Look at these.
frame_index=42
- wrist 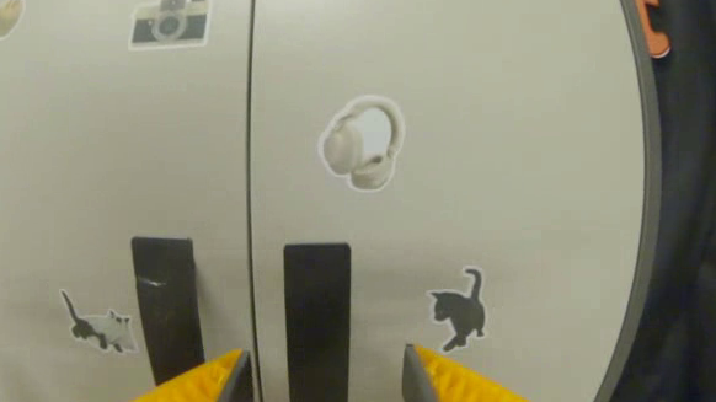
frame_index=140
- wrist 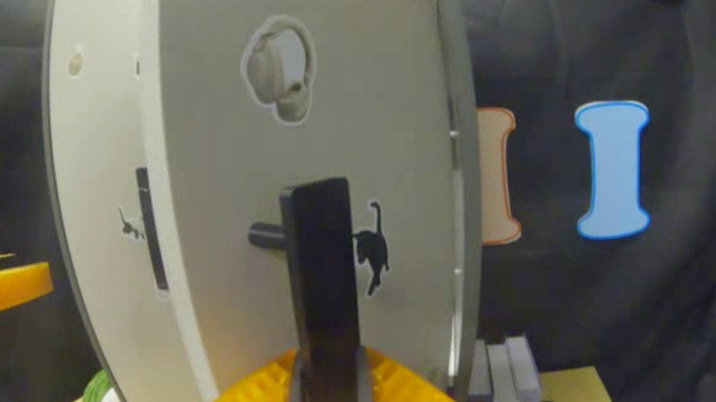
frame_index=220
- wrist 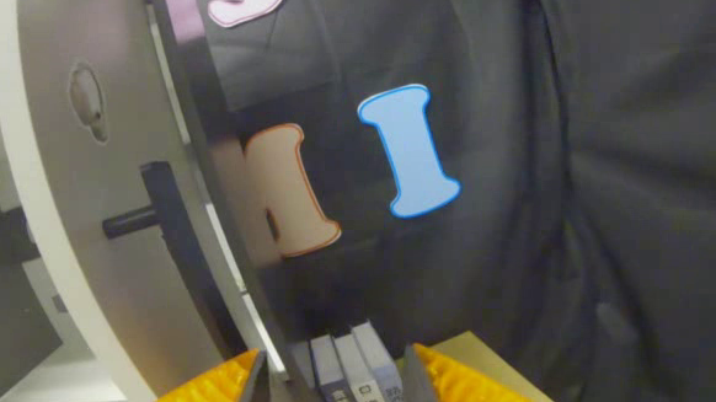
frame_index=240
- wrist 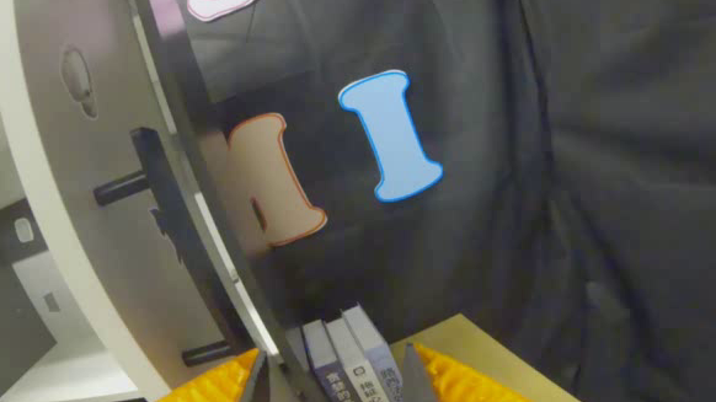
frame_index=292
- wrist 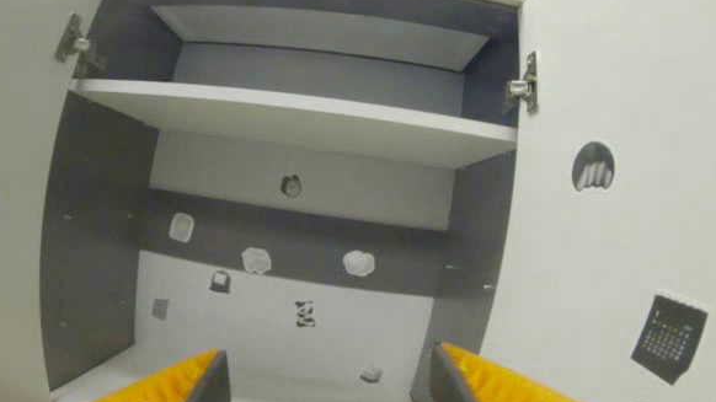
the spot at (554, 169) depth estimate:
11.3in
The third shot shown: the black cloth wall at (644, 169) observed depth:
24.1in
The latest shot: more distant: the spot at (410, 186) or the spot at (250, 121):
the spot at (410, 186)
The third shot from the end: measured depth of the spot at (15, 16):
3.3in
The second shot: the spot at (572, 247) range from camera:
27.0in
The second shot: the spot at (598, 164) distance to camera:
25.7in
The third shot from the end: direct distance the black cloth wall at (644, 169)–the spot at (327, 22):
29.5in
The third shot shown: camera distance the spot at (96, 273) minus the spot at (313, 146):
-27.8in
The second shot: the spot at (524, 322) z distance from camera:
28.8in
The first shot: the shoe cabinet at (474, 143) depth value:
7.5in
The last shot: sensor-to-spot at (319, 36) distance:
21.9in
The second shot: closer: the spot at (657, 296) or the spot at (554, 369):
the spot at (657, 296)
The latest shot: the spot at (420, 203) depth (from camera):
25.7in
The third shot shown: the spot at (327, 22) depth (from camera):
31.5in
